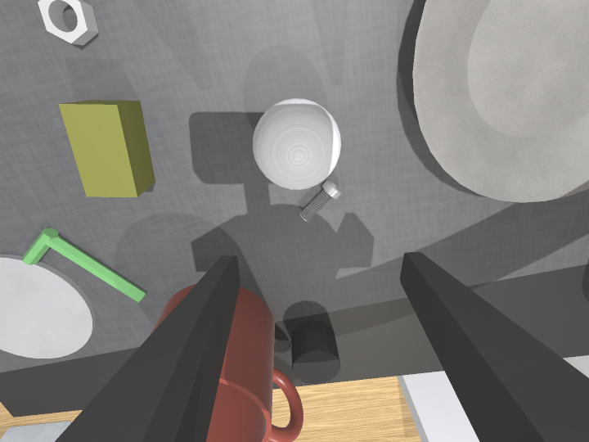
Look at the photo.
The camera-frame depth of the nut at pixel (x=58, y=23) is 14.7 cm.
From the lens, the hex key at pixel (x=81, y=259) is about 20.3 cm away.
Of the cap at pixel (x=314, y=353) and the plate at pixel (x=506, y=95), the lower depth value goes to the plate.
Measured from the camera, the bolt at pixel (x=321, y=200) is 18.8 cm away.
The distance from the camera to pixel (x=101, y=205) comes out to 19.4 cm.
